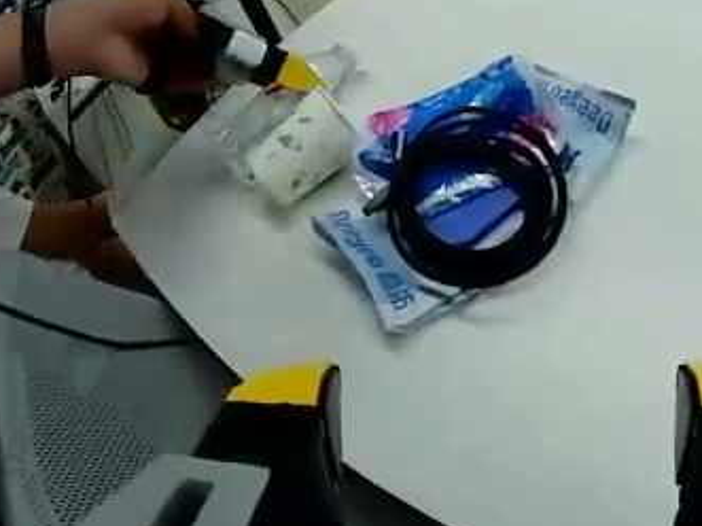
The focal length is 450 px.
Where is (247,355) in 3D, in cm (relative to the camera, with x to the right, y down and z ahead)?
(-7.5, 6.5, 30.5)

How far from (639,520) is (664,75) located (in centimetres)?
31.9

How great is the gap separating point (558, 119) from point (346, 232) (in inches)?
6.25

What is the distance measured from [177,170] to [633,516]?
0.533m

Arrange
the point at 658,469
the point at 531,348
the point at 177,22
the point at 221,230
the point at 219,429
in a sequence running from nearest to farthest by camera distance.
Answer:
the point at 219,429 < the point at 658,469 < the point at 531,348 < the point at 177,22 < the point at 221,230

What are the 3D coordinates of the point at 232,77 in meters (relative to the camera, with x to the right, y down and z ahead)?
(-0.108, -0.147, 0.348)

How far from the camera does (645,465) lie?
15.9 centimetres

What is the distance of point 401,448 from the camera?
0.731 ft

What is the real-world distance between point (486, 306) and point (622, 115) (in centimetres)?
15.2

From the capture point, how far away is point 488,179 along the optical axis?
26.8 centimetres

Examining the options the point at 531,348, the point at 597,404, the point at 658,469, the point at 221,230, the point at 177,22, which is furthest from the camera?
the point at 221,230

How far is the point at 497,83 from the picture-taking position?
0.873 ft

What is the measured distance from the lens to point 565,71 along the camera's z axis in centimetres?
31.6

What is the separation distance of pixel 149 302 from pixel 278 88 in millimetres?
224

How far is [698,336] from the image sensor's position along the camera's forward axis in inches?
6.78

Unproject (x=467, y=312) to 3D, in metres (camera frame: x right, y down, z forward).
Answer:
(0.064, 0.029, 0.247)

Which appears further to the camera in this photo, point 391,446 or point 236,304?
point 236,304

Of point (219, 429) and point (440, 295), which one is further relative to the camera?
point (440, 295)

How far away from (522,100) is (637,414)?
20.8 centimetres

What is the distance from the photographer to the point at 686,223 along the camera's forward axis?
0.666ft

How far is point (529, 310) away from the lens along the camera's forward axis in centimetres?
22.9

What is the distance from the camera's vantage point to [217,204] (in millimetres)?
423

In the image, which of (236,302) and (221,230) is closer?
(236,302)
